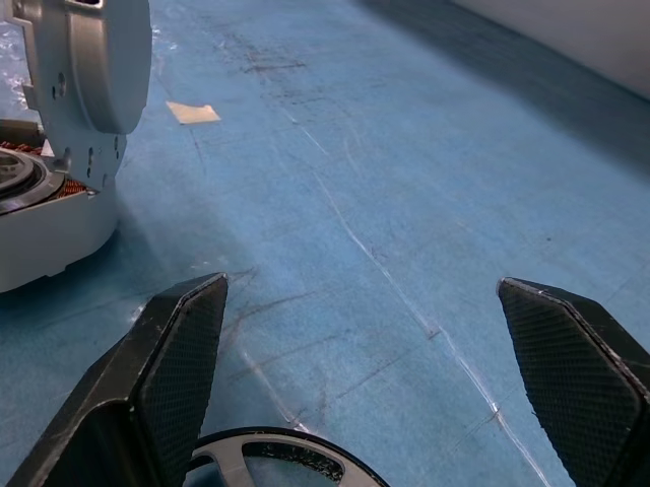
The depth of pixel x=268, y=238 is 19 centimeters.
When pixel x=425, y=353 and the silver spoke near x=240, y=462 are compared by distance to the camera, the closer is the silver spoke near x=240, y=462.
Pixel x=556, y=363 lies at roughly 8 centimeters from the camera.
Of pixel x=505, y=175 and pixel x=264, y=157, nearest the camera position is pixel x=264, y=157.
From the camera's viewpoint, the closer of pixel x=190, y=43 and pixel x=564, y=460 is pixel x=564, y=460.
